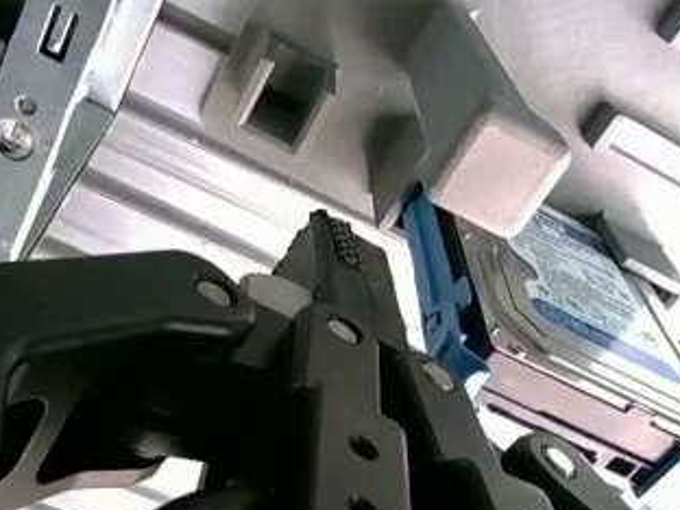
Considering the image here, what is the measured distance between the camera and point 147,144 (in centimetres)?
36.8

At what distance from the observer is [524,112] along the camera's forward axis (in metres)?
0.225

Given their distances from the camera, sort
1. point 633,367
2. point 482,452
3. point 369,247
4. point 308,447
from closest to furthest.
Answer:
point 308,447 < point 482,452 < point 369,247 < point 633,367

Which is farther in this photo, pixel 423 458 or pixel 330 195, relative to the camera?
pixel 330 195

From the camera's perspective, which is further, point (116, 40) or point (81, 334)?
point (116, 40)

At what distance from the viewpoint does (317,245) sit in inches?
5.87

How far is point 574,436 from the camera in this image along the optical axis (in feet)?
0.821

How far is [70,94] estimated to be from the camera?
18.4 cm

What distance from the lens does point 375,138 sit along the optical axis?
364mm

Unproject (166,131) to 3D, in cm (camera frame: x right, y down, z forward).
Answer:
(-7.4, -5.2, 36.6)

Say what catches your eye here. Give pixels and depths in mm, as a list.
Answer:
- disk [591, 321]: 282 mm

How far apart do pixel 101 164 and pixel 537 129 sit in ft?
0.703

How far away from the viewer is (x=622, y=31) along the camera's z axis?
346mm

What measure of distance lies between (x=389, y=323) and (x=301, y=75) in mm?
220

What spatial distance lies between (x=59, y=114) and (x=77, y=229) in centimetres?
20.8

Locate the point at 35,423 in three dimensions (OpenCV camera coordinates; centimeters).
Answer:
(-3.4, 1.9, 9.4)

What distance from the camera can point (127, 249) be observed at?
39.1 centimetres

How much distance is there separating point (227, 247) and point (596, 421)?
196 millimetres
